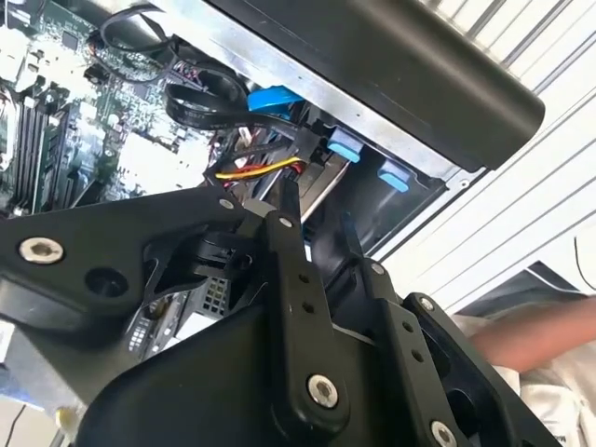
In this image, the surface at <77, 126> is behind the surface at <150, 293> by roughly 0.249 metres.
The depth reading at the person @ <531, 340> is 0.736 metres.
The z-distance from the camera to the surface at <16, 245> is 0.064 metres.
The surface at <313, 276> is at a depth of 0.094 metres.
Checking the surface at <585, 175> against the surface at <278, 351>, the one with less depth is the surface at <278, 351>.
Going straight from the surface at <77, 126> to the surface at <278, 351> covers 0.351 metres.
